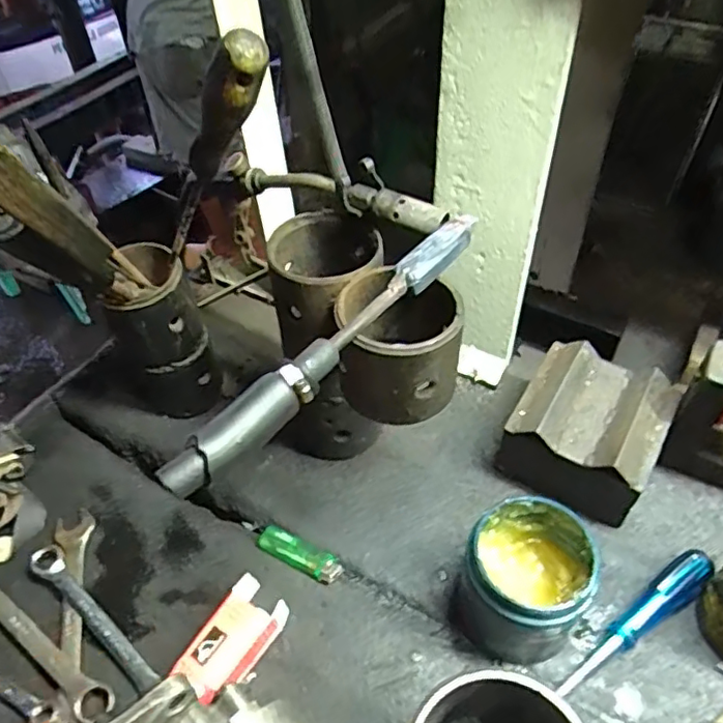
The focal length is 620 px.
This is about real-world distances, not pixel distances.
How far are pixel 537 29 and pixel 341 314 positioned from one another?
1.150 ft

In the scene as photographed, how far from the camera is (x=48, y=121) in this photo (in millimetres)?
2357

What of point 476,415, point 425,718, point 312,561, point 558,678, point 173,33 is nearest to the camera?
point 425,718

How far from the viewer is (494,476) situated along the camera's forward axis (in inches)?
23.10

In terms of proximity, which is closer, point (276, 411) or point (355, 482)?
point (276, 411)

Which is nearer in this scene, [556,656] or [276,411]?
[276,411]

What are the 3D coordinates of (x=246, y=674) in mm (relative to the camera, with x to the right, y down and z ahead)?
(-90, 245, 483)

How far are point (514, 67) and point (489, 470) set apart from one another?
0.388m

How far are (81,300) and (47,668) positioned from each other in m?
2.028

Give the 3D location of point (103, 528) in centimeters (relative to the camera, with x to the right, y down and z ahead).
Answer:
(-24.3, 15.7, 58.1)

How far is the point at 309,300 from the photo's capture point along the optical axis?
17.97 inches

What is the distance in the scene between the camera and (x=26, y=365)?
216.6 centimetres

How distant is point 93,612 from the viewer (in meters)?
0.519

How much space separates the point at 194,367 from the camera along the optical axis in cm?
60.3

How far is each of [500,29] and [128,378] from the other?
499mm

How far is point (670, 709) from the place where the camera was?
452mm

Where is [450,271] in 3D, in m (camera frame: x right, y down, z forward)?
(0.115, -0.116, 0.800)

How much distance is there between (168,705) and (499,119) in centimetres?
58.5

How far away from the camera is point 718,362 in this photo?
48.0 centimetres

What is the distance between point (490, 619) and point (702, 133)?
2.437 meters

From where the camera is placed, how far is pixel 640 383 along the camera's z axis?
0.538 metres

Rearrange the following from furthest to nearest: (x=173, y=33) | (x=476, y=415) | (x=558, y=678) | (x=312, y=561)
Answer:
(x=173, y=33) → (x=476, y=415) → (x=312, y=561) → (x=558, y=678)

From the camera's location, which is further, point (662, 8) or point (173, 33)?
point (662, 8)
